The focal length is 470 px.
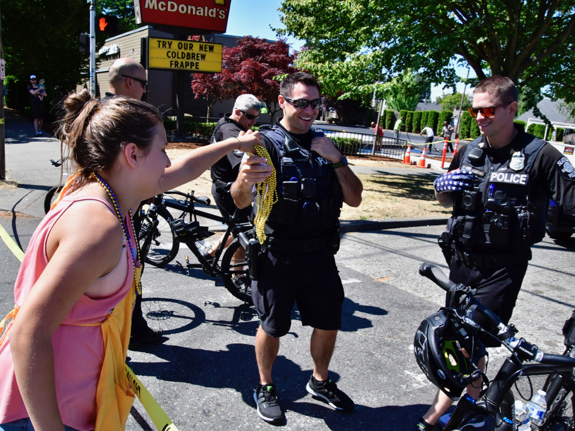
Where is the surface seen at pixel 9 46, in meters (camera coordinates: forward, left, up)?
(20.56, 12.27, 7.46)

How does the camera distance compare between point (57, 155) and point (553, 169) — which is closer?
point (553, 169)

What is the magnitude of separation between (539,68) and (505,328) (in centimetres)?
1178

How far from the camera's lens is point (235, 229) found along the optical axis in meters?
4.89

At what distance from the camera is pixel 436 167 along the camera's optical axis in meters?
19.0

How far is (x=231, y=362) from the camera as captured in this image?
373cm

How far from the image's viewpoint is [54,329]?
124 centimetres

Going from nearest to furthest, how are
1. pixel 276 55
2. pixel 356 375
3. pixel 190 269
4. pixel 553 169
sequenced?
1. pixel 553 169
2. pixel 356 375
3. pixel 190 269
4. pixel 276 55

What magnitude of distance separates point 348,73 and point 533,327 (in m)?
8.94

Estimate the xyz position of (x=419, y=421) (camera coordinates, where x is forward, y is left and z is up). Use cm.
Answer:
(297, -83, -129)

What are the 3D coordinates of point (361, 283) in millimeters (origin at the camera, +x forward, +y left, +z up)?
(5689, -895, -817)

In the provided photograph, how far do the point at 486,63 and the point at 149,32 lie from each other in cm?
1855

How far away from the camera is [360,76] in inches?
477

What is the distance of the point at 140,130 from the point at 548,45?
13.3 metres

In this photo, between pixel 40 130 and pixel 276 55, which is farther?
pixel 276 55

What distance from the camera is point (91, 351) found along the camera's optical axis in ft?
4.75

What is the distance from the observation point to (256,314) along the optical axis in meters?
4.60

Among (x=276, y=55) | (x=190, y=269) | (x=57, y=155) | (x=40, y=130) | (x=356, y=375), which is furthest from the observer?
(x=276, y=55)

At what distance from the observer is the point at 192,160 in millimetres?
2063

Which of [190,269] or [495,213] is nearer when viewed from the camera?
[495,213]

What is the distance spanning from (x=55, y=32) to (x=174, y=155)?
9485 millimetres

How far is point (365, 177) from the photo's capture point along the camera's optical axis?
13848mm

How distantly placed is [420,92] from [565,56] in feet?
12.2
